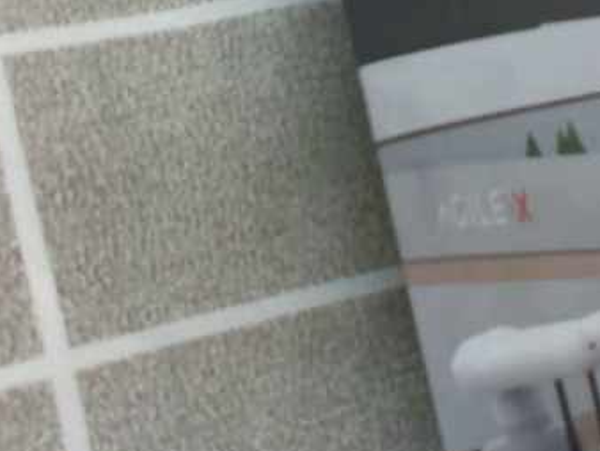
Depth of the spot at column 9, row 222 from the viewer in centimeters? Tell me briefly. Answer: Approximately 9.7 cm.
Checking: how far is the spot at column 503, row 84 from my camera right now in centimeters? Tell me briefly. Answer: 10.8 cm from the camera.
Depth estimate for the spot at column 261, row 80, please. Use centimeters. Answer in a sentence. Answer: The camera is 10.6 cm from the spot at column 261, row 80.
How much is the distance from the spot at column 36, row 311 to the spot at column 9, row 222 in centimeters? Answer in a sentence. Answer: It comes to 0.8 cm.
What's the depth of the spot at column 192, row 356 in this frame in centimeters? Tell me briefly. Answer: Roughly 9.9 cm from the viewpoint.
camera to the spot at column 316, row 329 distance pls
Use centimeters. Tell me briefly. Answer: Roughly 10.2 cm.
